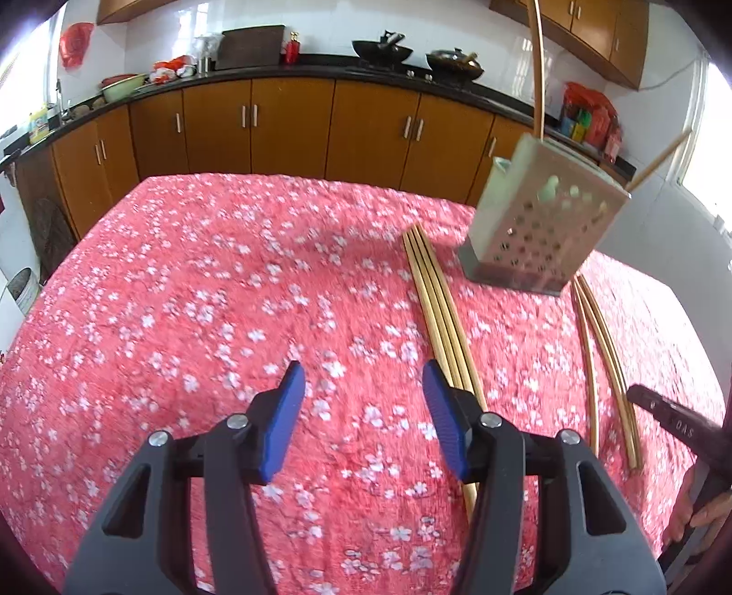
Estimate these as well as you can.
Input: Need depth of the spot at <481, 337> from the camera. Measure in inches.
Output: 8.0 in
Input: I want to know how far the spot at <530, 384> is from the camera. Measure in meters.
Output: 0.177 m
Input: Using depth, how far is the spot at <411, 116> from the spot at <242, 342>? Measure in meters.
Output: 1.252 m
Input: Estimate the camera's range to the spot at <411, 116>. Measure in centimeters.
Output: 105.2 cm
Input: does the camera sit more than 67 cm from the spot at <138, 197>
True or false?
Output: false
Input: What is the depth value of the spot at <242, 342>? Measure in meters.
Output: 0.168 m
